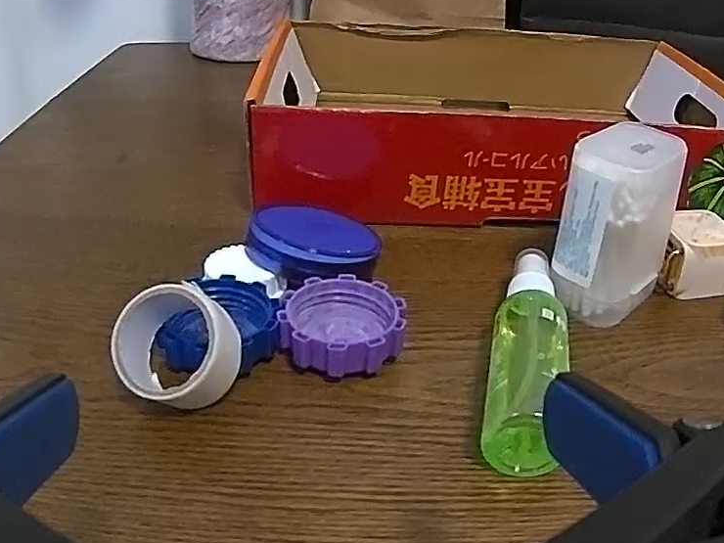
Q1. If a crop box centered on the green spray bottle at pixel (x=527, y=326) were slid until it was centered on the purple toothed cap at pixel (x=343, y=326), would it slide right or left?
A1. Left

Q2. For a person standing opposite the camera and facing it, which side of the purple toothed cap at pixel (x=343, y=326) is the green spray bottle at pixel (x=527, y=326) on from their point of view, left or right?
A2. Left

